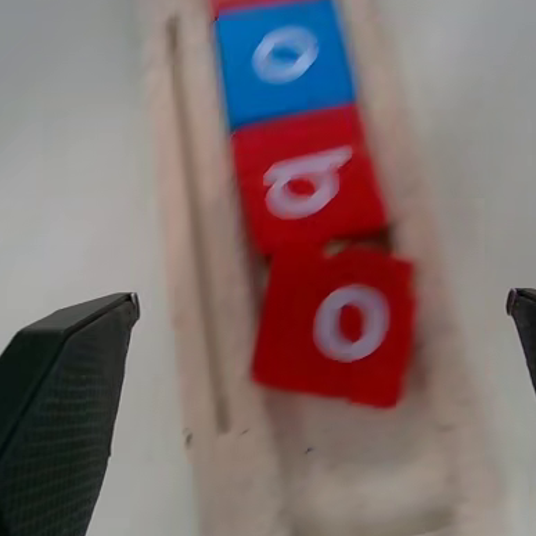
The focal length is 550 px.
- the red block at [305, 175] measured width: 3.1 centimetres.
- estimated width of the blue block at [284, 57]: 3.2 centimetres.
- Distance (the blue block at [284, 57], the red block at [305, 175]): 3.4 centimetres.
